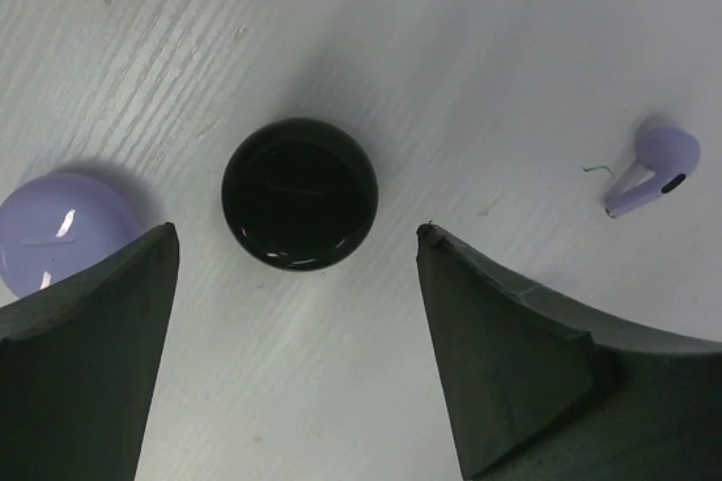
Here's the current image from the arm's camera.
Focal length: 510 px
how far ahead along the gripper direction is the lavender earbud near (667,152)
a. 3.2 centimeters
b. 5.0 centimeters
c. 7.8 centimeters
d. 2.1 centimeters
d
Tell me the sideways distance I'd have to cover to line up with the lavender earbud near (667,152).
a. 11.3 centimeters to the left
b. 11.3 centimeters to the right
b
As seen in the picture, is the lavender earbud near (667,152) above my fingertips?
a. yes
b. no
a
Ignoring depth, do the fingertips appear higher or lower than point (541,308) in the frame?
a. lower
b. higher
b
